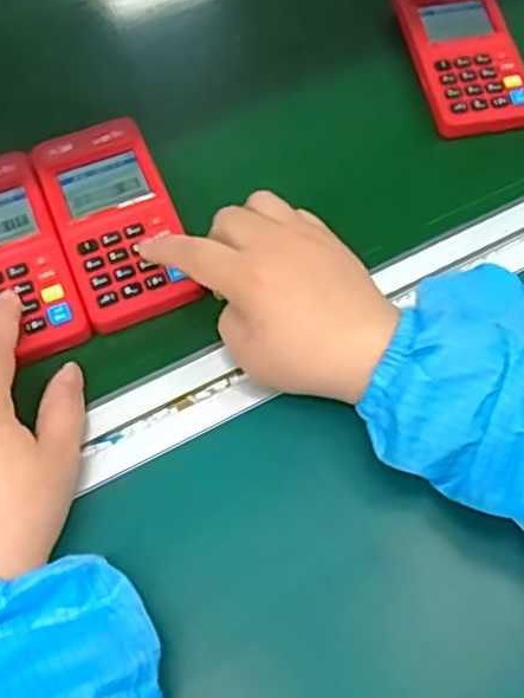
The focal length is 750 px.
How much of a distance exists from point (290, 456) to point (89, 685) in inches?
5.75

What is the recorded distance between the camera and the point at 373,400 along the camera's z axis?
369 millimetres

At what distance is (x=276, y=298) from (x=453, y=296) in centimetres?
9.1

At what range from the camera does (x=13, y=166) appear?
473mm

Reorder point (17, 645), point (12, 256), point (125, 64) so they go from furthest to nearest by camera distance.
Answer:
point (125, 64), point (12, 256), point (17, 645)

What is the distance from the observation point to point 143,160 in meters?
0.474

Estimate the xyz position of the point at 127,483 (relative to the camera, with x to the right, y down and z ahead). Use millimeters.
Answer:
(-69, 68, 394)

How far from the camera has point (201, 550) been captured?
0.400m

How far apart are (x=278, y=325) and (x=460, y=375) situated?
0.092 metres

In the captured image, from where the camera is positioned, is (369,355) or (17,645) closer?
(17,645)

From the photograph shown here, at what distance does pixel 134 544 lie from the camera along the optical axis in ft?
1.290

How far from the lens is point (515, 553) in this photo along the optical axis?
1.222ft

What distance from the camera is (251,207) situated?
1.366 ft

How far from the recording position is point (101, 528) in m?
0.389

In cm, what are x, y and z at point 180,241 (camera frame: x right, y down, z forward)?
(-4.3, -5.7, 40.0)

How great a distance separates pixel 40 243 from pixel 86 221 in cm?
2.9

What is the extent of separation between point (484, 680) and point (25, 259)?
34.0 centimetres

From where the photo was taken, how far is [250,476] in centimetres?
40.2

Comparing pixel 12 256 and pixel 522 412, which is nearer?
pixel 522 412

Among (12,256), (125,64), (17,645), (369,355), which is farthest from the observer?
(125,64)

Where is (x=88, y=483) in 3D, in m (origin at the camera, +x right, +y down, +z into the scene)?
(-0.089, 0.069, 0.397)

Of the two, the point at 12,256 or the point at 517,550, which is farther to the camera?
the point at 12,256

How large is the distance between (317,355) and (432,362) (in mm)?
60
